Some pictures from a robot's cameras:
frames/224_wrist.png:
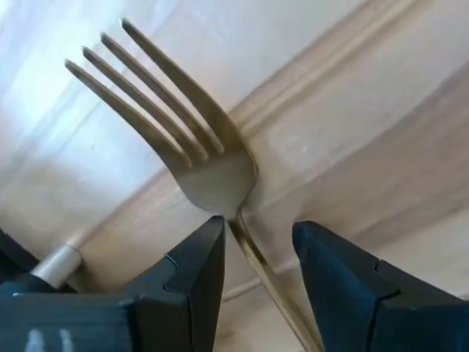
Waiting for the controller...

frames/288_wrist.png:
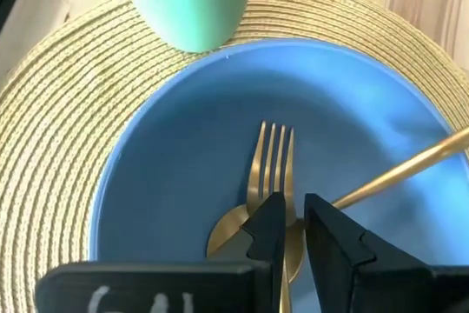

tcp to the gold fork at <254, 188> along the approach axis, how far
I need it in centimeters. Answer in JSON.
{"value_cm": 4.4}
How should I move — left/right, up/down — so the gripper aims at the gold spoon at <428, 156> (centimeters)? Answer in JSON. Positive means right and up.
{"right_cm": 5.0, "up_cm": 1.9}
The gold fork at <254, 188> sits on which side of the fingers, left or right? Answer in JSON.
{"value": "left"}
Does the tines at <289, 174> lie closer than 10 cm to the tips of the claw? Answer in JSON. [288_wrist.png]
{"value": true}
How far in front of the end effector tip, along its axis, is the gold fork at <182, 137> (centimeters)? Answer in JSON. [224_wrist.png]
{"value_cm": 1.1}
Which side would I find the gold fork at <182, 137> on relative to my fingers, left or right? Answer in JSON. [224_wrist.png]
{"value": "left"}
